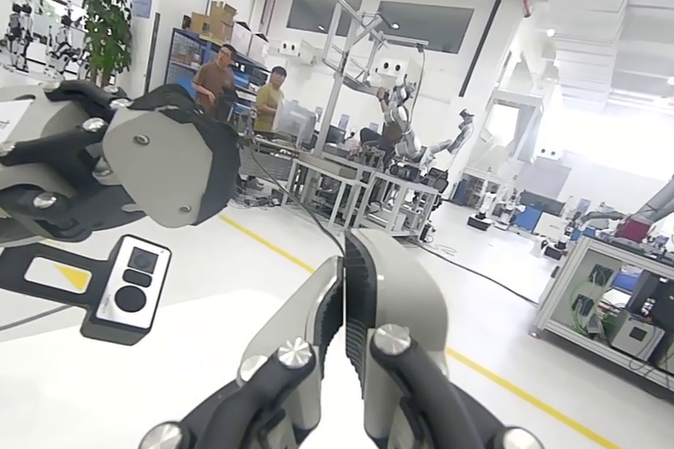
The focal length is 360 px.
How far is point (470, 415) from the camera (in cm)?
7.4
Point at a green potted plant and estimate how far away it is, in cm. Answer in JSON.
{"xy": [107, 27], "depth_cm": 455.8}
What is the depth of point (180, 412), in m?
0.406
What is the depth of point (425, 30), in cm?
638.9
